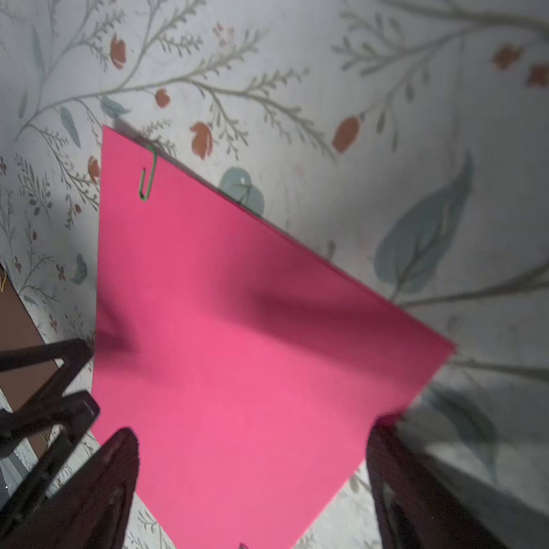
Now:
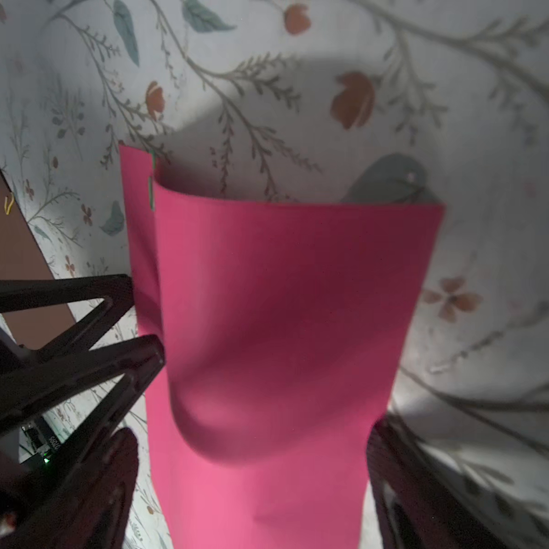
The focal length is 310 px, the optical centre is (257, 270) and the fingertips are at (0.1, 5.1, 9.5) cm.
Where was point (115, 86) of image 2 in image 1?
[68, 165]
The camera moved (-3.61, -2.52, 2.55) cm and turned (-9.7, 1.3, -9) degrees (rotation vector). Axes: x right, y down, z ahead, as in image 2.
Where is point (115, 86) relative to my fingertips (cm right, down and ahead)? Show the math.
Match in image 1: (68, 165)
Lens distortion: small
Without the rotation = (68, 165) rotated by (9.7, -1.3, 9) degrees = (66, 67)
Disparity in x = 66 - 115 = -49 px
Pixels from centre = 66 - 257 = -191 px
Depth = (focal length * move right - pixels from centre * move ahead) / disparity = (310 * (-3.61) - (-191) * 2.55) / (-49) = (-1119.1 - (-487.05)) / (-49) = -632.05 / (-49) = 12.9 cm
Right of the camera ≈ -5.9 cm
Down from the camera ≈ -7.2 cm
Offset = (right, down, depth) - fingertips = (-5.9, -7.2, 12.9) - (0.1, 5.1, 9.5) = (-6.0, -12.3, 3.4) cm
Between the fingers? no
